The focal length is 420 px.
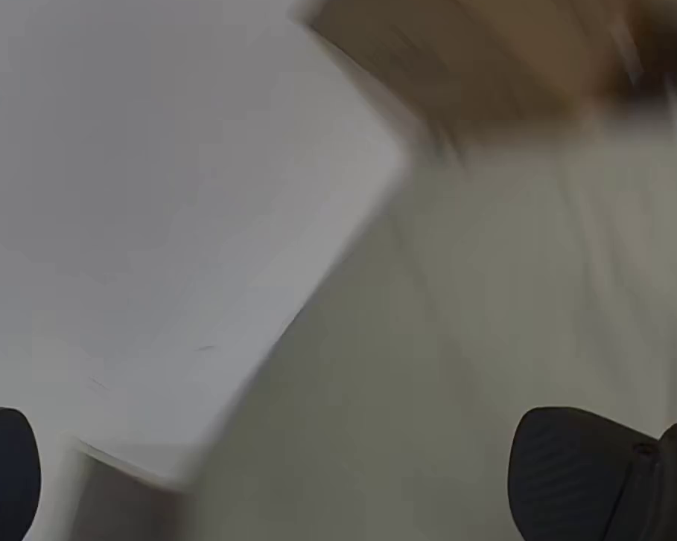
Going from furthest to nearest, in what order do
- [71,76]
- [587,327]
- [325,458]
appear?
[71,76], [325,458], [587,327]

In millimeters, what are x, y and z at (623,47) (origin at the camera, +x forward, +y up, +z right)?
(510, 323, 464)

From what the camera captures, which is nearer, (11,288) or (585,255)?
(585,255)

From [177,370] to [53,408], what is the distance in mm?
511

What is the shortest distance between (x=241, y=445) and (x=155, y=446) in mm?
407

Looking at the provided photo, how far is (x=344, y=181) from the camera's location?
3.713ft

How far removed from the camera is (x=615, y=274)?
391 mm

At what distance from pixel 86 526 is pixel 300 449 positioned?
0.723 m

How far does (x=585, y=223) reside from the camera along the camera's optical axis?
460mm

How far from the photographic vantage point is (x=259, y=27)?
3.115 ft

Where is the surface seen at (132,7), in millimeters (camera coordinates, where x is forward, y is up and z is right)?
(858, 683, -520)

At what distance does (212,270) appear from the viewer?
1146mm

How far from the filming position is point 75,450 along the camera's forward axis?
1.284 metres

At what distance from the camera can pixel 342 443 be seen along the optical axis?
708 mm

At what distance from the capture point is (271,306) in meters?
1.217

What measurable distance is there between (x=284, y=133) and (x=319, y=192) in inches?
7.29

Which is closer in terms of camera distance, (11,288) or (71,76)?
(71,76)

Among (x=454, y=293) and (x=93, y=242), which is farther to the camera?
(x=93, y=242)

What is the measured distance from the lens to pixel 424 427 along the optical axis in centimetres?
54.7

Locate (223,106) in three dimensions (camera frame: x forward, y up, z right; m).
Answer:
(1.002, 0.424, -0.290)

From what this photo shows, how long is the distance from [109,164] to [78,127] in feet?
0.456

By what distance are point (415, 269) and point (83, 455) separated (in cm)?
138.2

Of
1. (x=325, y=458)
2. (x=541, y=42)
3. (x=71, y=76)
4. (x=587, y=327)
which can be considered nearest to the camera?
(x=587, y=327)
